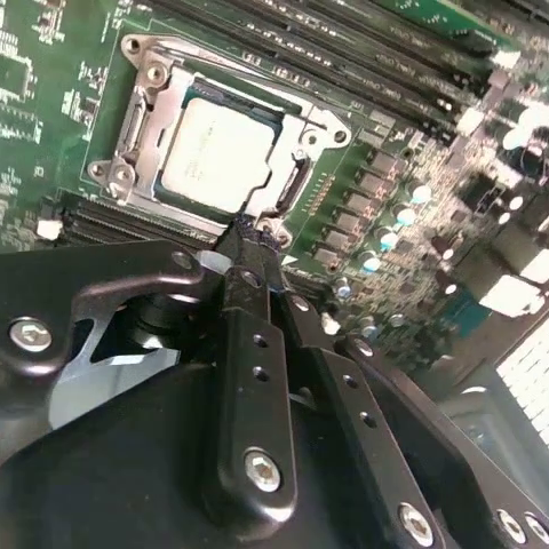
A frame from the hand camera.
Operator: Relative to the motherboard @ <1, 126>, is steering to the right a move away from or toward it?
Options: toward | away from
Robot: away from
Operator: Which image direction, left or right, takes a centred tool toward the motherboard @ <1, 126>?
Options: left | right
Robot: left
